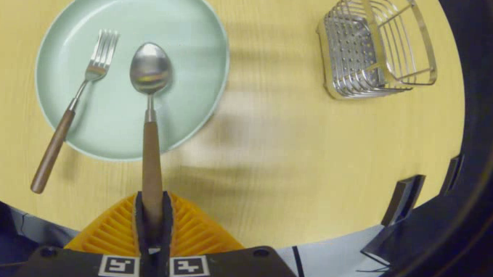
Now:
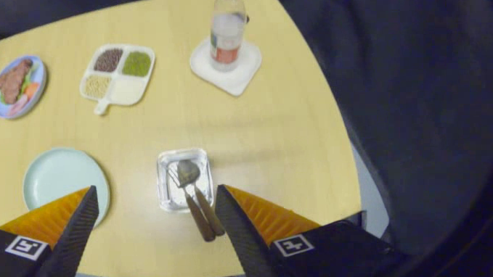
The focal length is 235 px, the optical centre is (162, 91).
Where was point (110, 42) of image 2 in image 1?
out of view
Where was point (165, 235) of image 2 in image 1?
[312, 146]
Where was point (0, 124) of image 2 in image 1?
out of view
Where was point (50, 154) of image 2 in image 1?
out of view
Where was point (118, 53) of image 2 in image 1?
out of view
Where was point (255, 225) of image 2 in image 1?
on the gripper
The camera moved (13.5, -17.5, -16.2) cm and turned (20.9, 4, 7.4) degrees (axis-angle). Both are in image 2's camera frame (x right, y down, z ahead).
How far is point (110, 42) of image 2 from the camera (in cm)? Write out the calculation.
Same point in image 1: out of view, so can't triangulate
Depth by eye ~ 60.4 cm
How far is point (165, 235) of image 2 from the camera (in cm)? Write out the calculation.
Same point in image 1: (312, 146)
Lens distortion: too large to triangulate
Depth by eye ~ 32.5 cm
